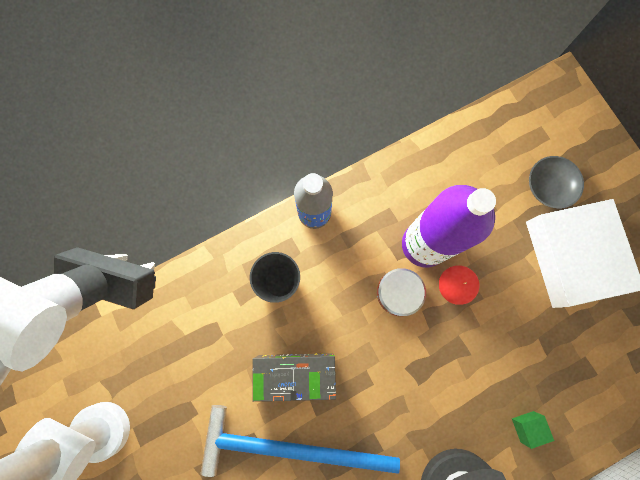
From where the picture was taken, the cup seen at (274, 277) is about 83.7cm away.
The image puts the bottle seen at (450, 225) at a depth of 59.7cm.
The box seen at (293, 377) appears at a camera distance of 73.2cm.
